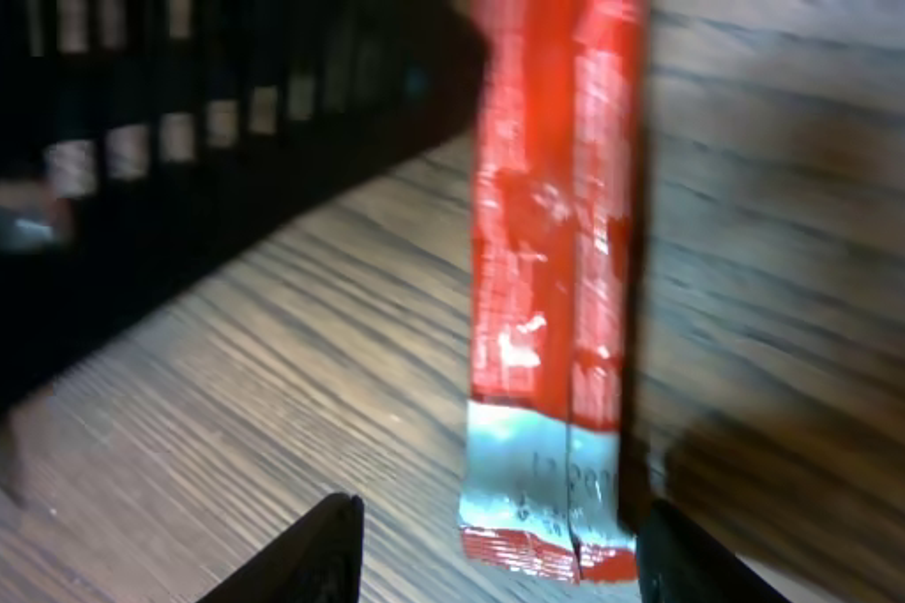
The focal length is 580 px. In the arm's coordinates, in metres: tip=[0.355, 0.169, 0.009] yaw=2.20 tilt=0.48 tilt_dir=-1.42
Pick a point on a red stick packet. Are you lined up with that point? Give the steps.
Red stick packet: pixel (538, 515)
Going straight down, the gripper lands at: (514, 512)
Error right in the picture ≈ 0.004 m
Error up in the picture ≈ 0.000 m
Picture right, in the arm's axes = (cos(yaw), sin(yaw)) = (cos(2.20), sin(2.20)) = (-0.589, 0.808)
Picture up, in the arm's axes = (-sin(yaw), cos(yaw)) = (-0.808, -0.589)
Move = error right × picture right + error up × picture up = 0.004 × (-0.589, 0.808) + 0.000 × (-0.808, -0.589) = (-0.002, 0.003) m
Goal = tip + move = (0.355, 0.169) + (-0.002, 0.003) = (0.353, 0.172) m
Distance to move = √((-0.002)² + 0.003²) = 0.004 m
Lined up (within 0.02 m)? 0.004 < 0.02, so yes
